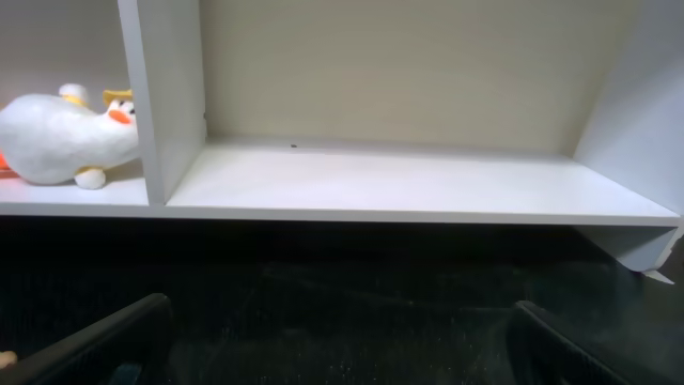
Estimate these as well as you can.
**Question:** For a grab at the centre of this view, which way would the grab be too far relative to the white duck, right or left?
**Answer:** Right

**Question:** A hand reaching in from which edge of the photo is less likely to knock the white duck, left or right?
**Answer:** Right

